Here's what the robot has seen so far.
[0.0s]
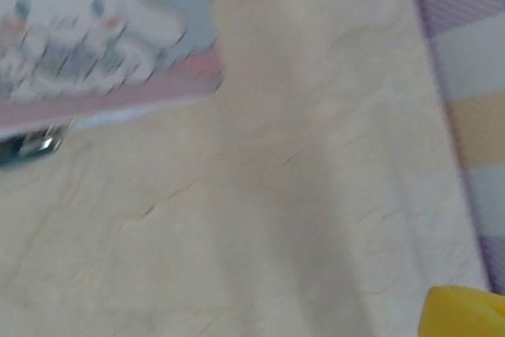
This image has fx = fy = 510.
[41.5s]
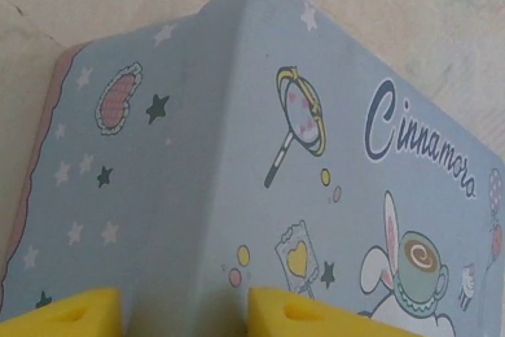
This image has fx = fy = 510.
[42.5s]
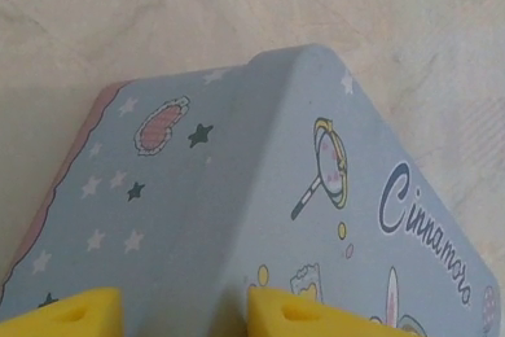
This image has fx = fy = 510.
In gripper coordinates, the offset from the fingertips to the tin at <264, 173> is 1.6cm to the right, 2.0cm up and 1.6cm forward.
